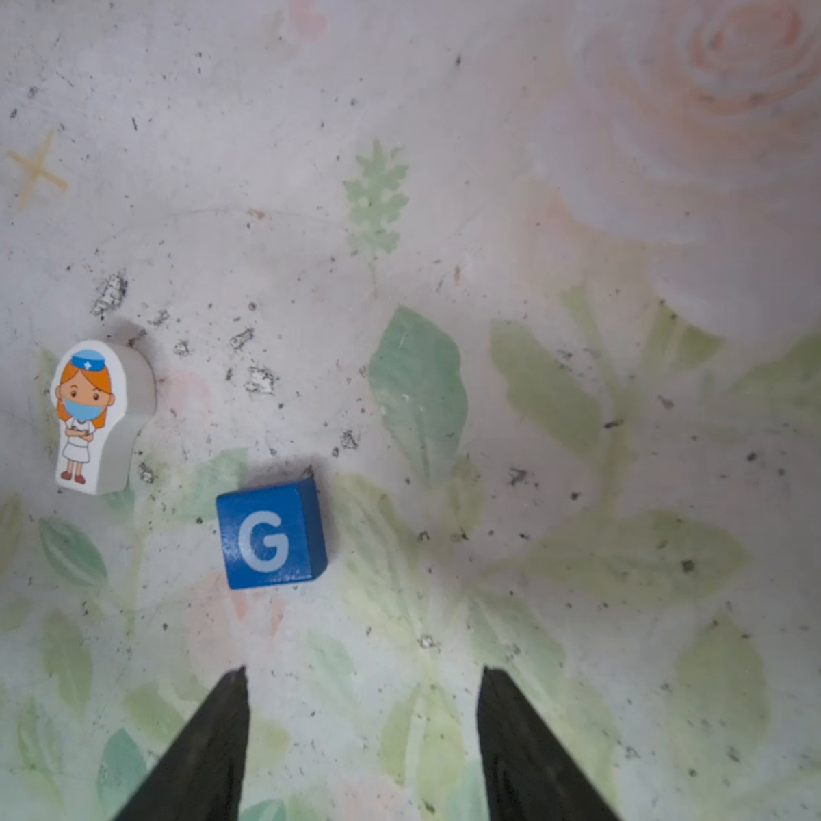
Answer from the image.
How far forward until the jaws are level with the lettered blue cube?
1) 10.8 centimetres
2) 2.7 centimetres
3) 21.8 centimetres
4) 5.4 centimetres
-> 4
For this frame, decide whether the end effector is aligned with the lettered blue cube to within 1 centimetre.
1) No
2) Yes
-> 1
